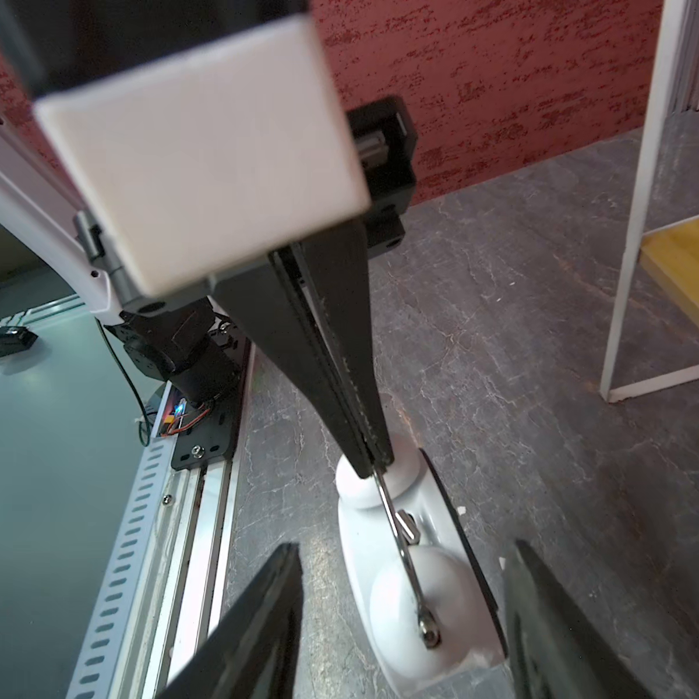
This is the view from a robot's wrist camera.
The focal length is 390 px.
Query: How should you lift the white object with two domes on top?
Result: Gently, by its thin metal handle
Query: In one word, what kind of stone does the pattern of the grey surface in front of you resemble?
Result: Marble
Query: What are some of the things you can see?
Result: A black gripper, a white domed object, metal rails, a red wall and a white-framed stand
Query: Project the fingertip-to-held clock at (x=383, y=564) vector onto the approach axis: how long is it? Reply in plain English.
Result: Along where the gripper points, the separation between its tips and the held clock at (x=383, y=564) is 30 millimeters.
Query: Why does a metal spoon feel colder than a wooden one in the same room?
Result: Metal conducts heat away from your hand faster
